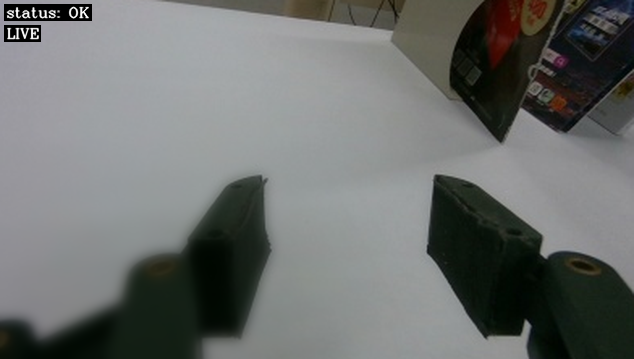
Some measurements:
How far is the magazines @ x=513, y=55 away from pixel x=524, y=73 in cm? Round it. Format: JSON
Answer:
{"answer_cm": 2}
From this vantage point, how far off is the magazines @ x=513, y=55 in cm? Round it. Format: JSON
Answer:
{"answer_cm": 29}
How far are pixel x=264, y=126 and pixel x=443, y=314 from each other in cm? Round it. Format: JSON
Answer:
{"answer_cm": 16}
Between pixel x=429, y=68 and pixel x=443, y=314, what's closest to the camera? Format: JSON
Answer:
{"answer": "pixel x=443, y=314"}
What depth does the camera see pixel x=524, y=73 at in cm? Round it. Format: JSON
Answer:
{"answer_cm": 28}
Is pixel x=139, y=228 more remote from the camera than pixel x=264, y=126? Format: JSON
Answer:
{"answer": false}
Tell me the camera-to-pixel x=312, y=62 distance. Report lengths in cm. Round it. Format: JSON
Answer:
{"answer_cm": 35}
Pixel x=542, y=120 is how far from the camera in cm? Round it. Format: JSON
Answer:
{"answer_cm": 38}
